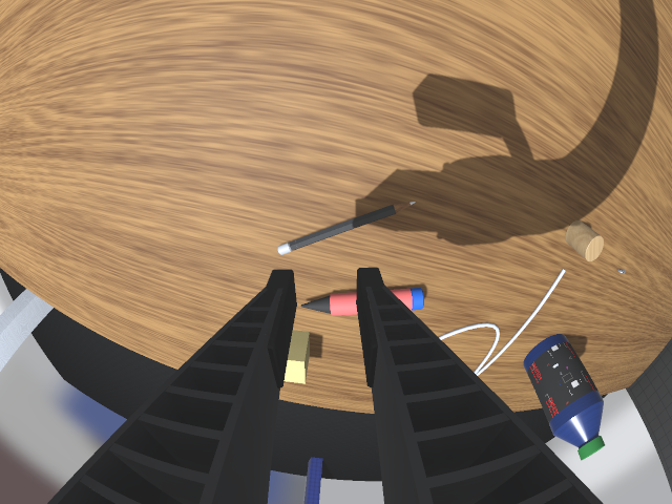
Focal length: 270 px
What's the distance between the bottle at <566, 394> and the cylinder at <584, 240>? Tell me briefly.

Estimated: 16.2 centimetres.

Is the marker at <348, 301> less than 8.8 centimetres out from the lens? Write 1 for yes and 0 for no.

0

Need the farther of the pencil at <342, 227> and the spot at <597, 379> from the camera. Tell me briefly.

The spot at <597, 379>, by depth.

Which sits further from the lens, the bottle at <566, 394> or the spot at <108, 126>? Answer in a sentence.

My answer is the bottle at <566, 394>.

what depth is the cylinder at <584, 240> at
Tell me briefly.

Estimated at 15.1 centimetres.

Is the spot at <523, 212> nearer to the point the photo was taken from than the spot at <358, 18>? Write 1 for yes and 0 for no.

0

